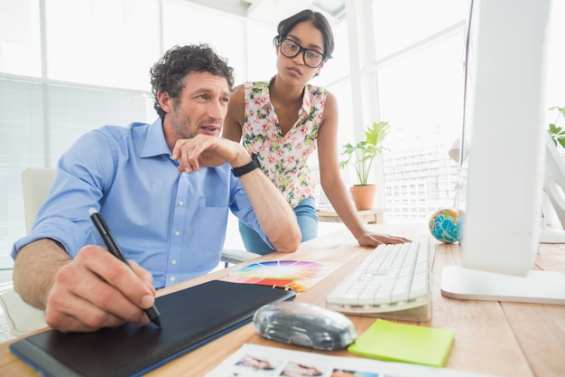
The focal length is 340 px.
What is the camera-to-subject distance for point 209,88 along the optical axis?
48.2 inches

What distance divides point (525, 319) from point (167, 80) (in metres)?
1.28

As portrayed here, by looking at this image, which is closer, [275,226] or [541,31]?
[541,31]

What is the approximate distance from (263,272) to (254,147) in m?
0.96

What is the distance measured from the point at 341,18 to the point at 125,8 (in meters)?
2.38

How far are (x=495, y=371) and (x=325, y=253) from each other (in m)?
0.63

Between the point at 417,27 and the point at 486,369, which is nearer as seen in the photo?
the point at 486,369

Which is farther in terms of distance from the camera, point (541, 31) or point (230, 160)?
point (230, 160)

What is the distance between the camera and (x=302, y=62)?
4.60 ft

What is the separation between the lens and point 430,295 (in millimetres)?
429

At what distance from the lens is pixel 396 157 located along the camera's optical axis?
10.7 ft

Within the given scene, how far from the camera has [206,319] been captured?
0.43 m

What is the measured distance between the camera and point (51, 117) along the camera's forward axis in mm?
3283

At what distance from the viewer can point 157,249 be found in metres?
0.97

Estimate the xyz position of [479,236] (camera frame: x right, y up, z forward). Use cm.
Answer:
(21, -5, 36)

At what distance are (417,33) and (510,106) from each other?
10.7 ft

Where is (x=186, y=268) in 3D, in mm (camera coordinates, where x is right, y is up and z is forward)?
(-285, -236, 994)

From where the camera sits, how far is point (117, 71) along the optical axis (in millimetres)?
3555

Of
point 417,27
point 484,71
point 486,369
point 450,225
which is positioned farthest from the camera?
point 417,27

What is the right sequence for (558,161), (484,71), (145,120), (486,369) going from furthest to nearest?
(145,120)
(558,161)
(484,71)
(486,369)

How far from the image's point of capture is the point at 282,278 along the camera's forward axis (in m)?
0.65

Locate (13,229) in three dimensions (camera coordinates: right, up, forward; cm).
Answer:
(-245, -37, 306)

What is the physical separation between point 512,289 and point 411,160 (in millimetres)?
2811
